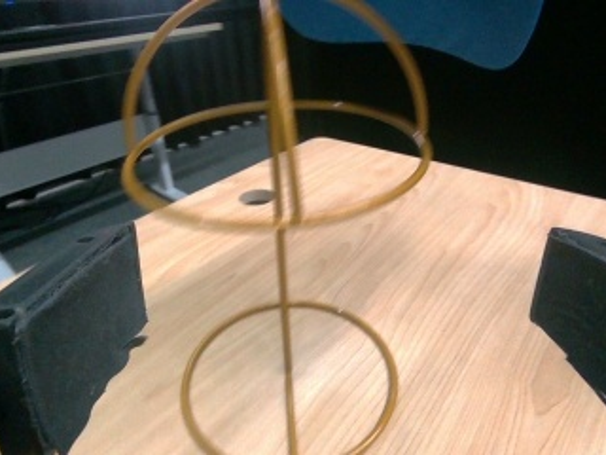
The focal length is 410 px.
Is the surface at <50, 207> more remote from the camera than the surface at <451, 196>? True or false?
Answer: True.
Is the surface at <347, 71> or the surface at <152, 182> the nearer one?
Answer: The surface at <347, 71>.
Of the surface at <46, 201> and the surface at <25, 42>, which sits deeper in the scene?
Answer: The surface at <46, 201>.
Please compute the straight-line distance between the surface at <347, 71> and the surface at <152, 182>. (Unit: centimetres) No need to be exact.
Answer: About 113 cm.
